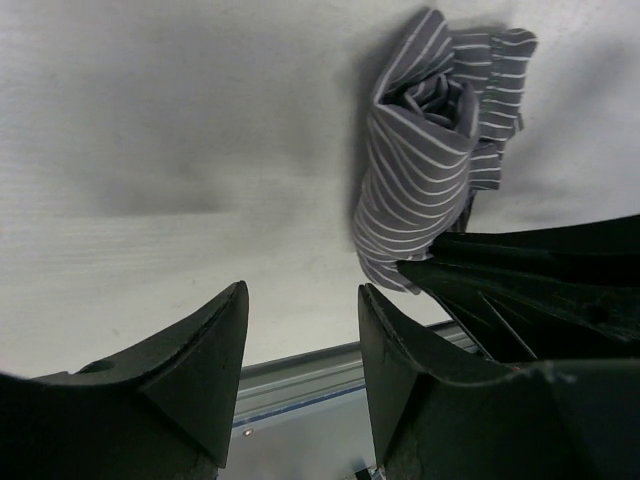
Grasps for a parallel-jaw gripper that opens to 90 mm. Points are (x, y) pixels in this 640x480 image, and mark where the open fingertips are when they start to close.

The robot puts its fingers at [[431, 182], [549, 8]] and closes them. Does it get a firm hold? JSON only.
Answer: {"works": false, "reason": "blocked"}

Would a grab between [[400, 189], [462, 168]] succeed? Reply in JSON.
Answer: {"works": false, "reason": "too_narrow"}

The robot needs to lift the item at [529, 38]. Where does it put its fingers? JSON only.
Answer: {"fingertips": [[349, 204], [505, 155]]}

